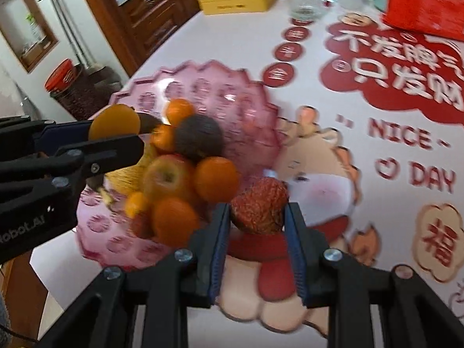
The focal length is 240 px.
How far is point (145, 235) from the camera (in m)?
0.211
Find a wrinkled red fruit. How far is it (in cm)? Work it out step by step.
Position in the image: (260, 204)
Endpoints: (232, 199), (282, 209)
Apparent size = √((282 - 232)² + (209 - 199)²) = 51 px
Actual size ≈ 2.6 cm
Depth = focal length · actual size / apparent size = 240 · 2.6 / 51 = 12.2 cm
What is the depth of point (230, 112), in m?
0.291
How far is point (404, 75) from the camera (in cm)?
33.5
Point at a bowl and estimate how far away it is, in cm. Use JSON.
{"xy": [216, 81], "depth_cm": 30.0}
